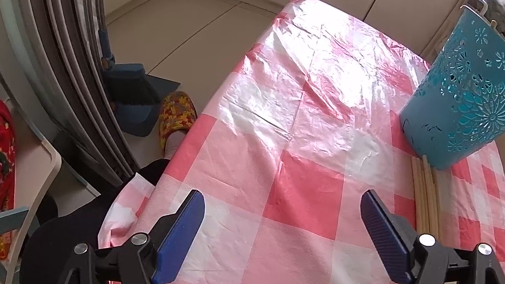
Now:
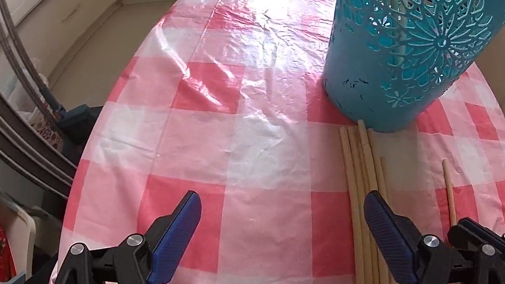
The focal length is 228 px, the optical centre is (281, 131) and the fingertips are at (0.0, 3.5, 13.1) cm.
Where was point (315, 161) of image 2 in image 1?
[396, 174]
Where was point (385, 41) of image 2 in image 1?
[462, 107]
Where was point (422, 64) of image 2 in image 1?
[477, 127]
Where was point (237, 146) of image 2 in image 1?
[351, 149]
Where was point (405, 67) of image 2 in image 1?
[467, 126]
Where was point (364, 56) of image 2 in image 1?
[445, 113]
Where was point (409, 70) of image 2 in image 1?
[469, 129]
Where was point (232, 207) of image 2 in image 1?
[348, 192]
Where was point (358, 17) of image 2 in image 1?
[451, 87]
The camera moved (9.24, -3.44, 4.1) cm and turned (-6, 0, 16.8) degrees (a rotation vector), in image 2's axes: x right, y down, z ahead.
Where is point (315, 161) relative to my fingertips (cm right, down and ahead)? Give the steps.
Match in image 1: (396, 174)
Lens distortion: too large to triangulate
Depth by eye ≈ 15.8 cm
Right of the camera = (x − centre x) × depth ÷ focal length = (315 − 281) × 15.8 ÷ 228 = 2.4 cm
Down from the camera = (y − centre y) × depth ÷ focal length = (161 − 131) × 15.8 ÷ 228 = 2.1 cm
From the fingertips = (right, down, depth) − fingertips = (2.4, 2.1, 15.8) − (0.0, 3.5, 13.1) = (2.4, -1.4, 2.7) cm
Between the fingers? no
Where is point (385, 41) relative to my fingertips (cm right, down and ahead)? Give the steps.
Match in image 1: (462, 107)
Lens distortion: too large to triangulate
Depth by eye ≈ 11.5 cm
Right of the camera ≈ 6.1 cm
Down from the camera ≈ -5.2 cm
From the fingertips = (right, down, depth) − fingertips = (6.1, -5.2, 11.5) − (0.0, 3.5, 13.1) = (6.1, -8.7, -1.6) cm
Between the fingers? no
